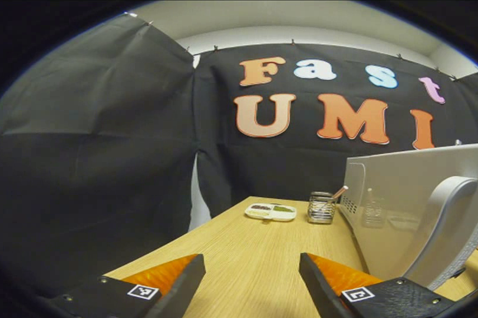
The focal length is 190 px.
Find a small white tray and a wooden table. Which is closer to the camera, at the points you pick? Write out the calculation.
Small white tray: pixel (272, 211), depth ≈ 60.9 cm
Wooden table: pixel (254, 281), depth ≈ 26.0 cm
Comparison: 26.0 < 60.9
Answer: wooden table
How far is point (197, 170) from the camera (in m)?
1.09
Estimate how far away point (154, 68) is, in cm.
68.4
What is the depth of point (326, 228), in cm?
48.8
